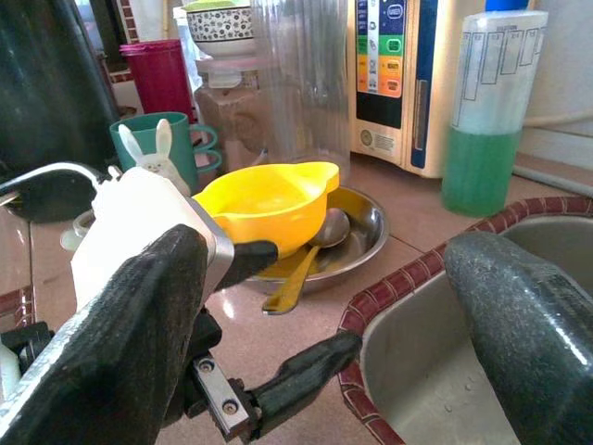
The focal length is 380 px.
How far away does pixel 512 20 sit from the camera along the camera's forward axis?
0.899 feet

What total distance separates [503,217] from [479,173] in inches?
2.21

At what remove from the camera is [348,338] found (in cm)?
18.0

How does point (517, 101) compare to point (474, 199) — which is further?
point (474, 199)

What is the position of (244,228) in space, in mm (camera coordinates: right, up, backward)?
(-39, -8, -273)

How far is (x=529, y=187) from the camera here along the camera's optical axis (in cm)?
39.9

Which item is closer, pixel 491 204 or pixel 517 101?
pixel 517 101

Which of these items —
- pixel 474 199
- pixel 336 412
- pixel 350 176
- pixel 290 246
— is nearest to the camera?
pixel 336 412

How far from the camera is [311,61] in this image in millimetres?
349

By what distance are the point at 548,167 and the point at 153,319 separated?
493 millimetres

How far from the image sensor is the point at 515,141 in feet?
1.05

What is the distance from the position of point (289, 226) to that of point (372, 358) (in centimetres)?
11.1

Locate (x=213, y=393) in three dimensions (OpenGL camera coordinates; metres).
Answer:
(-0.031, -0.066, -0.139)

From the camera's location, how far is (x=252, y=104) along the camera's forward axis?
1.330ft

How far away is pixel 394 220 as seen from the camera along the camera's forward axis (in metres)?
0.36

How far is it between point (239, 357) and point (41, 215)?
311 mm

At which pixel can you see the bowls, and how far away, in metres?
(270,203), 0.342 metres

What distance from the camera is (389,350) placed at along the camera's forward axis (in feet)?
0.95
